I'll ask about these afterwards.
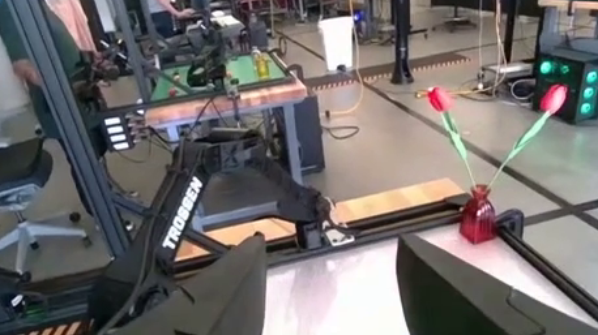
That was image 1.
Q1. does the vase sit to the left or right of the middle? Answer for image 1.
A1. Right.

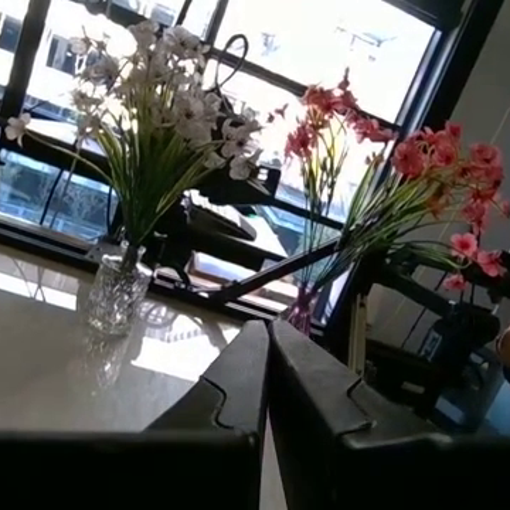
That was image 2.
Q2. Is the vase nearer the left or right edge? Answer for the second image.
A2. Left.

